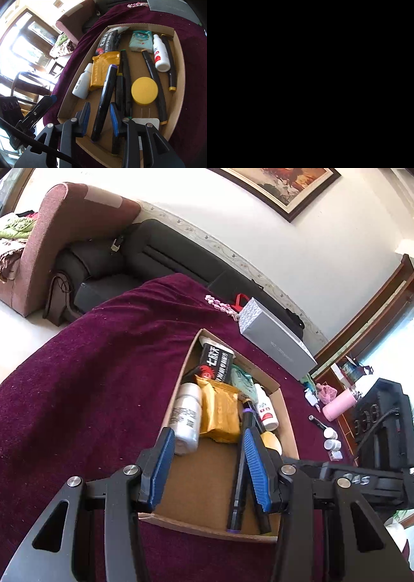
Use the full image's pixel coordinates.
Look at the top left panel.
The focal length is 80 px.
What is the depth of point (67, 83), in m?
0.222
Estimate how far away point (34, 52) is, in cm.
187.1
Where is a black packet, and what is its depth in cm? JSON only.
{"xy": [108, 42], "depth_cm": 14.8}
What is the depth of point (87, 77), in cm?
15.0
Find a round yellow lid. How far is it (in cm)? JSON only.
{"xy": [144, 90], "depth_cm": 9.4}
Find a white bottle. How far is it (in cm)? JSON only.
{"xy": [82, 82], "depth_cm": 14.8}
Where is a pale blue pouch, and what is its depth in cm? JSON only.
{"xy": [141, 41], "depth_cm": 13.1}
